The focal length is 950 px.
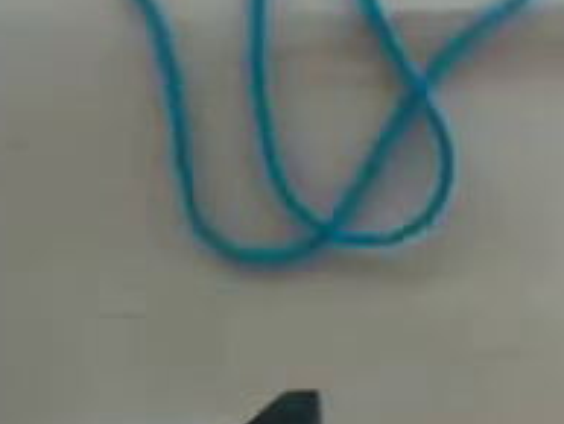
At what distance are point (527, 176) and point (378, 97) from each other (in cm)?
2.9

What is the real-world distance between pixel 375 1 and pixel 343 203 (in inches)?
1.30

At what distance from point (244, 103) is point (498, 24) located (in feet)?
0.144

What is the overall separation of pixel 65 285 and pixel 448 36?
7.5 centimetres

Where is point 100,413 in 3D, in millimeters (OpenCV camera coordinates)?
(-30, 34, 160)

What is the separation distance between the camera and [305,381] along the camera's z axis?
16.0cm

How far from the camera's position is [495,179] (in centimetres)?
15.9

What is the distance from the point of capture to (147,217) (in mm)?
158

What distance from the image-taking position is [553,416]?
16.2 centimetres

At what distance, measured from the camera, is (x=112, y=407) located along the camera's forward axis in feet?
0.524

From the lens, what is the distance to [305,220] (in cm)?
15.9

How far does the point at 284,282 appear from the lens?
0.159m

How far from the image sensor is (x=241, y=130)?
0.516 feet

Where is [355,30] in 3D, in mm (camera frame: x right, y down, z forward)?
(12, -29, 157)

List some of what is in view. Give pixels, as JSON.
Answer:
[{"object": "grey-blue band", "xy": [261, 36]}]
